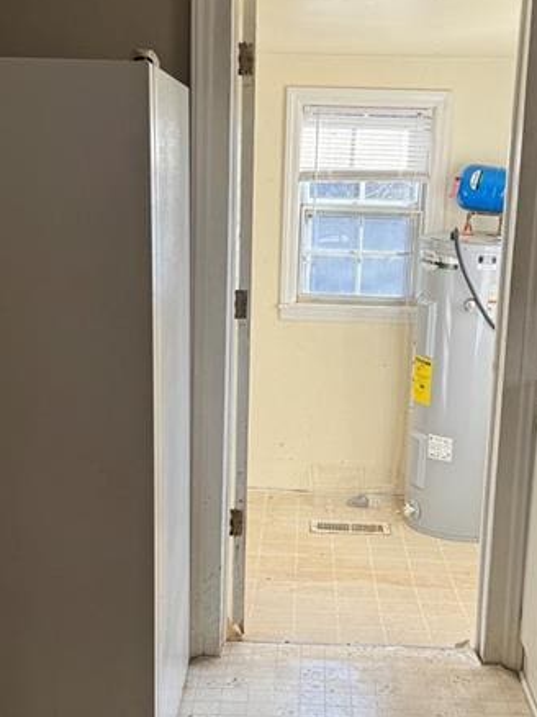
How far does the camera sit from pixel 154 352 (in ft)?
6.93

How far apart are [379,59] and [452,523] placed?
2.15 metres

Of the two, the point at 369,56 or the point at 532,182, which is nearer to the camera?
the point at 532,182

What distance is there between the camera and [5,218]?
2039mm

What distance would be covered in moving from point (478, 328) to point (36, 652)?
2.50 m

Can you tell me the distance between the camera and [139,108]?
6.60ft

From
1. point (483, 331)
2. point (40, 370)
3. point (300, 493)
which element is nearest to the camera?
point (40, 370)

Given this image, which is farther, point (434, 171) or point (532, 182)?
point (434, 171)

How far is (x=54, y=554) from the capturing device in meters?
2.16

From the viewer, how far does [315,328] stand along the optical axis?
188 inches

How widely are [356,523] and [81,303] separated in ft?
8.53

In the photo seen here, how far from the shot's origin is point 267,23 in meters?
3.83

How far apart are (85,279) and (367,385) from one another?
2.87 meters

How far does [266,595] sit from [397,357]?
1.62 metres

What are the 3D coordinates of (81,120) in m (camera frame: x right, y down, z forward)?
(-0.38, -0.48, 2.01)

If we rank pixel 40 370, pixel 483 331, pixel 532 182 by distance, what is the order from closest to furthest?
pixel 40 370 → pixel 532 182 → pixel 483 331

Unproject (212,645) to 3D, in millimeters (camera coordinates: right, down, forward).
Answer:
(-174, 888, 2996)

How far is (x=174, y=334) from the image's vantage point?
2.46 meters

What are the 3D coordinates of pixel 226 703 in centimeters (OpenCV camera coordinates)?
(-12, 98, 274)

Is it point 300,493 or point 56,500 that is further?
point 300,493

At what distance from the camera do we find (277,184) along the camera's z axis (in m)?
4.70

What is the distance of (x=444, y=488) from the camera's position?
13.9 ft

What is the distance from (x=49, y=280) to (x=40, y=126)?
0.31 m
